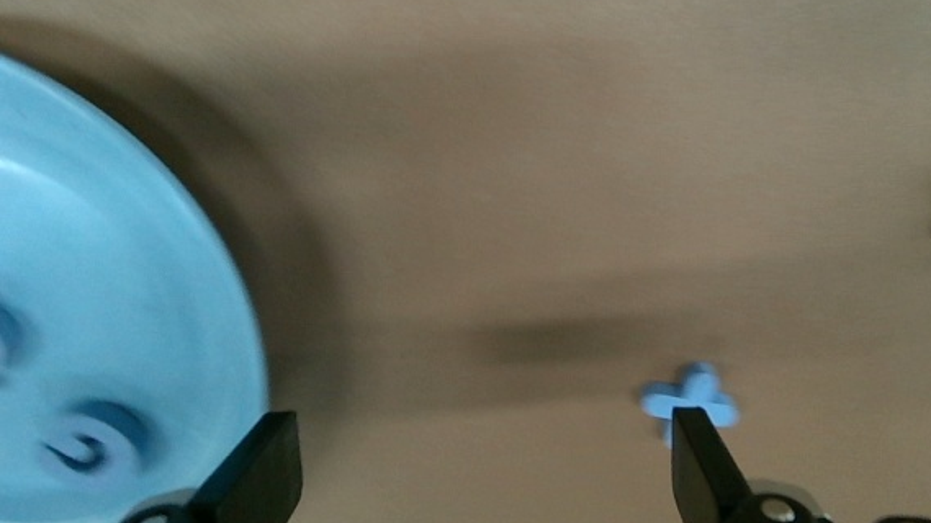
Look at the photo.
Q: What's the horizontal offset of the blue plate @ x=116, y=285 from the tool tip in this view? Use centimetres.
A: Left: 11.7 cm
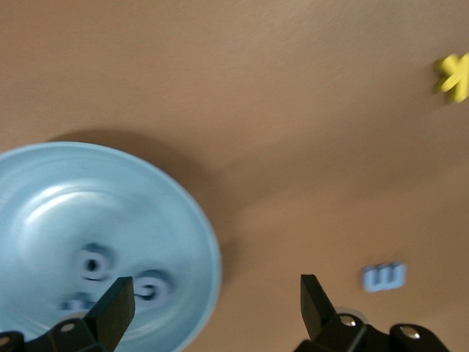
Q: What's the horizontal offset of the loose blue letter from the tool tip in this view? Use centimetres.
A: Right: 14.7 cm
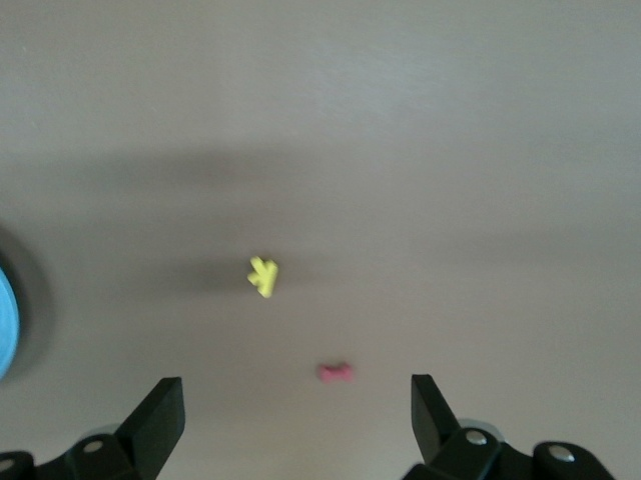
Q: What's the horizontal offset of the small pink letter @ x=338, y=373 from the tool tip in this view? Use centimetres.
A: Right: 2.9 cm
